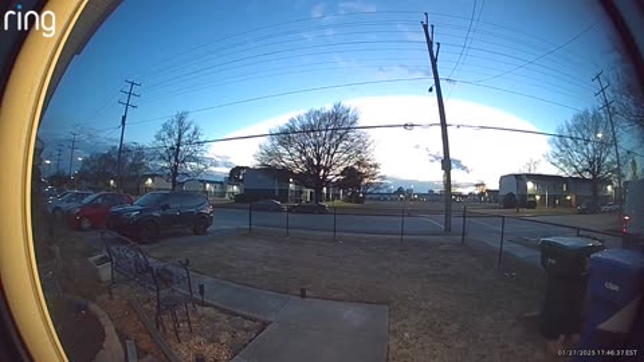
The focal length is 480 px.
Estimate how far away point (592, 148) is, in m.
4.399
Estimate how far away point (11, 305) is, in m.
3.936
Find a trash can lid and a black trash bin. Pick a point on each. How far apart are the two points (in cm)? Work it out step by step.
Trash can lid: at (570, 242), depth ≈ 490.7 cm
Black trash bin: at (565, 283), depth ≈ 479.7 cm
Offset in the image plane ≈ 42.0 cm
Depth offset = 490.7 - 479.7 = 11.0 cm
Straight-line distance = √(offset in the image plane² + depth offset²) = √(42.0² + 11.0²) = 43.4 cm
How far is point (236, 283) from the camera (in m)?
5.904
